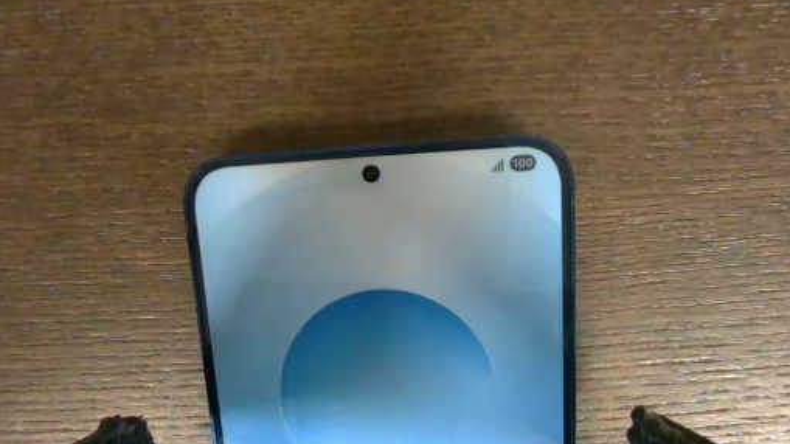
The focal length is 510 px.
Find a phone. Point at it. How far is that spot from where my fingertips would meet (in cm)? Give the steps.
Where the fingertips would meet: at (391, 443), depth ≈ 9.5 cm
Phone: at (384, 258), depth ≈ 10.0 cm
Forward = object depth − fingertip depth = 10.0 − 9.5 = 0.5 cm
Right of the fingertips ≈ -0.2 cm
Down from the fingertips ≈ -3.5 cm
Total distance = √(forward² + right² + down²) = √(0.5² + (-0.2)² + (-3.5)²) = 3.5 cm
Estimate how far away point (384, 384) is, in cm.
10.4
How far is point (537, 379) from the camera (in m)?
0.102
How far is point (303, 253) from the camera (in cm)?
10.1
